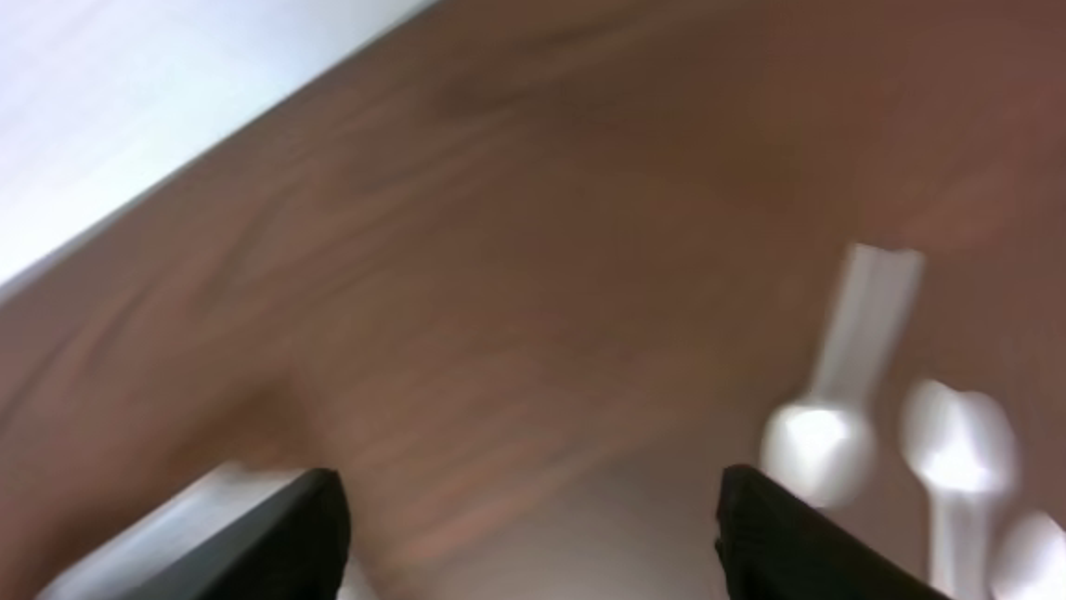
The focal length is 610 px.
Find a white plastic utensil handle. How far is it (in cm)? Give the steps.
Location: (881, 281)
Edges: (843, 403), (888, 251)
Apparent span = sqrt((888 - 843)**2 + (403 - 251)**2) = 159 px
Actual span ~ 9.9 cm
Distance from the camera = focal length * actual span / apparent span = 610 * 9.9 / 159 = 38.0 cm
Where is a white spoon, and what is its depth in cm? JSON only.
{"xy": [1053, 574], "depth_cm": 33.4}
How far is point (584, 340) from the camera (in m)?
0.398
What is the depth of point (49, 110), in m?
0.357
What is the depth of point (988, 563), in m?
0.340
